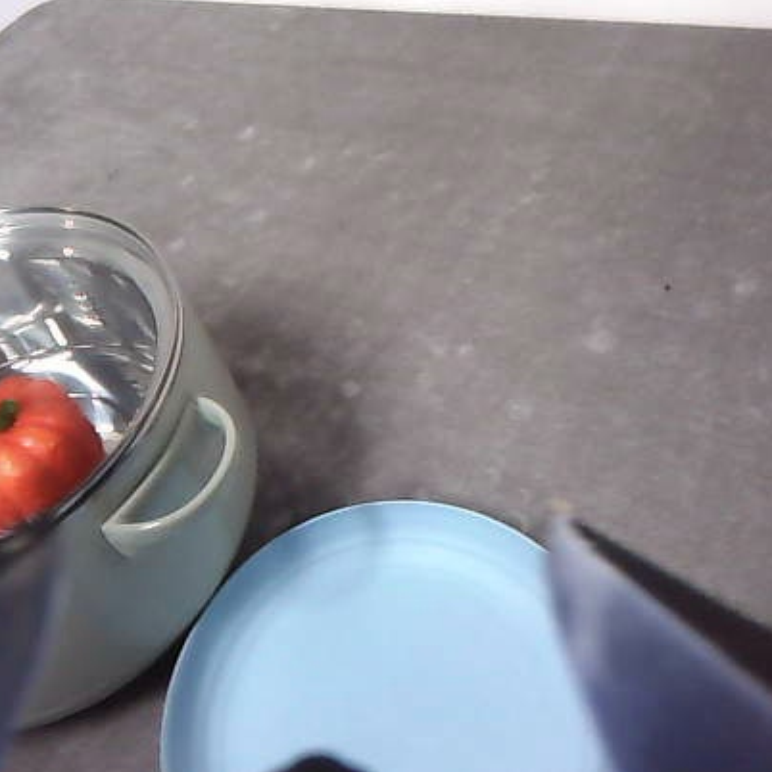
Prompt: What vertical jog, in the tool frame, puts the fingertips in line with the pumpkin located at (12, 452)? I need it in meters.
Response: Down: 0.112 m.

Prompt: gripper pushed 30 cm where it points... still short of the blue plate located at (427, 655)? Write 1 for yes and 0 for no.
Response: 0

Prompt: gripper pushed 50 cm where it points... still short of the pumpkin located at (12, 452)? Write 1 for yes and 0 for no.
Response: 0

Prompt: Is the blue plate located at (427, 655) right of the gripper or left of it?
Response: Right.

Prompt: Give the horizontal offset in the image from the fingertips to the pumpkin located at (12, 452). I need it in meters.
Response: Left: 0.137 m.

